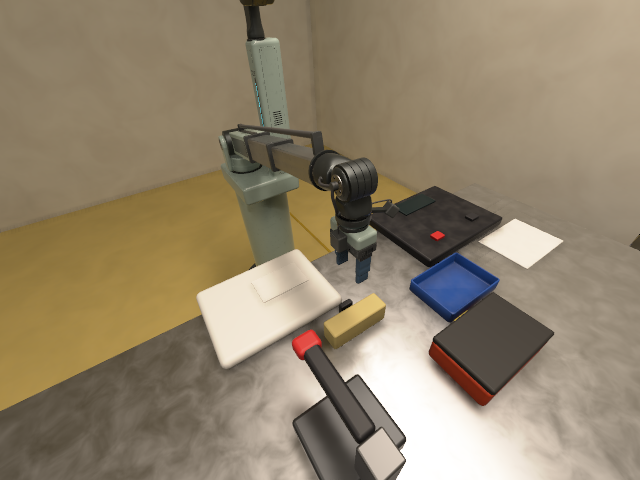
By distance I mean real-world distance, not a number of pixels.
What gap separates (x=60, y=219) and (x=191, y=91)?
1.828m

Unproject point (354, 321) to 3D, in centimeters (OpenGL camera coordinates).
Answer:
(8.1, -19.2, -64.9)

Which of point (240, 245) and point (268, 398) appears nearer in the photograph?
point (268, 398)

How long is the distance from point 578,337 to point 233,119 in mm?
3444

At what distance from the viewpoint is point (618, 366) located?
23.50 inches

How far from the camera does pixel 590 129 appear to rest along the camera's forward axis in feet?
4.953

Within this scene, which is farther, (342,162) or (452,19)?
(452,19)

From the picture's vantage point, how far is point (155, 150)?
294.5 centimetres

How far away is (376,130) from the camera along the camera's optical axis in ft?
9.509

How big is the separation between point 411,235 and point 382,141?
2242mm

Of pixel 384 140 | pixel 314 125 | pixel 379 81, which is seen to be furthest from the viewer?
pixel 314 125

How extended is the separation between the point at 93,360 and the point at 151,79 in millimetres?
2482

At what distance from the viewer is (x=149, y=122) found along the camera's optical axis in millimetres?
2790

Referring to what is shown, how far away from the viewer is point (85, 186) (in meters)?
2.776

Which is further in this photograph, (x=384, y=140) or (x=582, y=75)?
(x=384, y=140)

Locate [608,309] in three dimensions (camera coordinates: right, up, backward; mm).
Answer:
(741, -178, -706)

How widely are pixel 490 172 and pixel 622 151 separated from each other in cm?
69.3

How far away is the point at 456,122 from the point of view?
2.133m

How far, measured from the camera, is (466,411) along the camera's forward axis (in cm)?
54.6

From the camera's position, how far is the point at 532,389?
0.571m

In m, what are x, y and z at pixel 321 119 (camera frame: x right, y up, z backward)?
(0.020, 1.618, -3.690)

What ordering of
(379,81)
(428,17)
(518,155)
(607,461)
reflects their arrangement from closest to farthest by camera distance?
(607,461)
(518,155)
(428,17)
(379,81)

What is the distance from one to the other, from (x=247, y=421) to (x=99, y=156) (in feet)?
10.479
